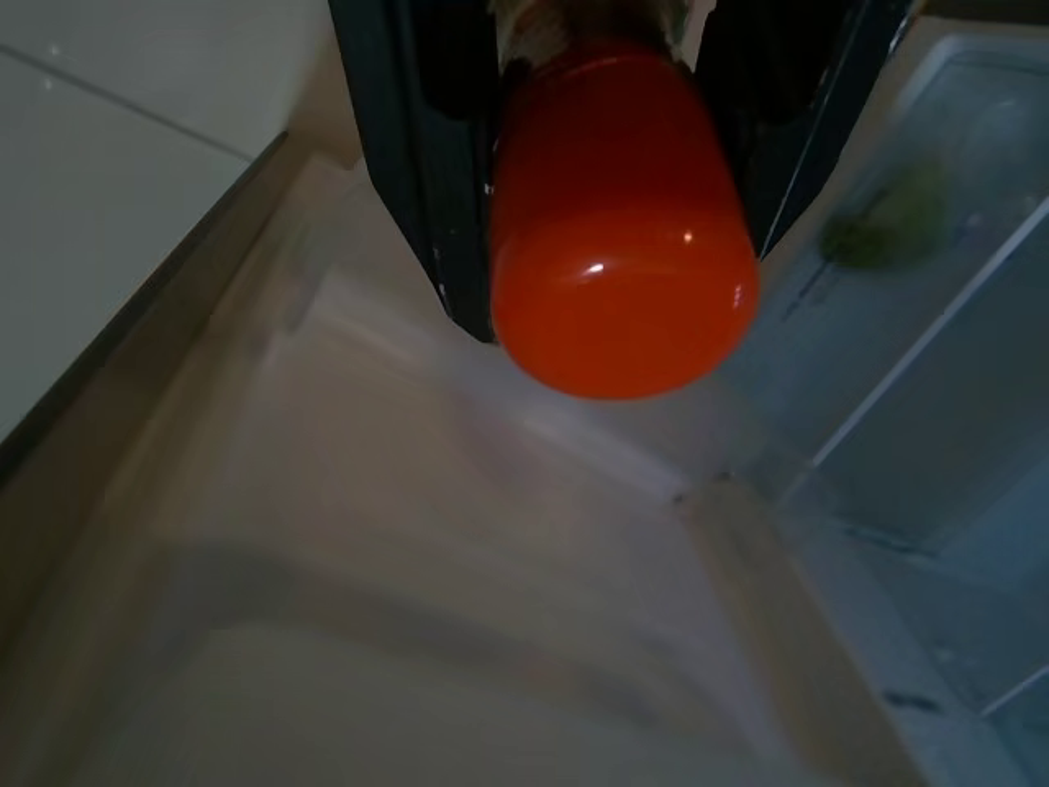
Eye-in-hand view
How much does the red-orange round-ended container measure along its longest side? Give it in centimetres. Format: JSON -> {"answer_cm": 3.8}
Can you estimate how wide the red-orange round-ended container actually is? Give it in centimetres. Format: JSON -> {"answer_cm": 2.5}
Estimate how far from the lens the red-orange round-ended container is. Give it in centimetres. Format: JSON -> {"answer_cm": 6.0}
